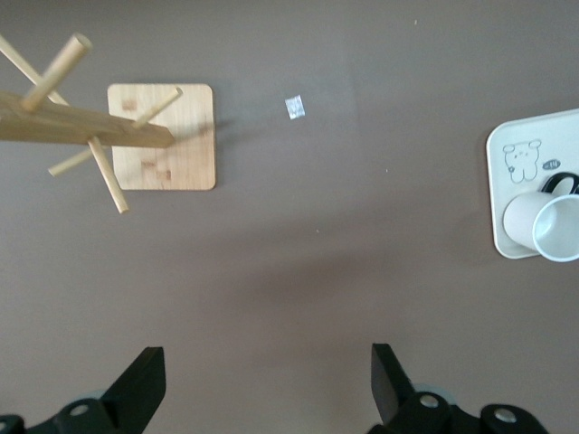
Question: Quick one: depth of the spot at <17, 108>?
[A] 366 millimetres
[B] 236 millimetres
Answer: B

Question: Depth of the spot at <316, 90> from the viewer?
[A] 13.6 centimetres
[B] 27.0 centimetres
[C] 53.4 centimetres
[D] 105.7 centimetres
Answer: C

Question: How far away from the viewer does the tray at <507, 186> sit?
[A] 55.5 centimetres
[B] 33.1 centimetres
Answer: A

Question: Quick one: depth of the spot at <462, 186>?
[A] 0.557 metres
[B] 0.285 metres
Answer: A

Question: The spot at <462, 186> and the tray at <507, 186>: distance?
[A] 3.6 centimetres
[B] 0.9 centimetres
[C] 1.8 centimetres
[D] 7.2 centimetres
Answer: D

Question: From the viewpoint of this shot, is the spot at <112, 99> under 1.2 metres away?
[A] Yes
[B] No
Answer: A

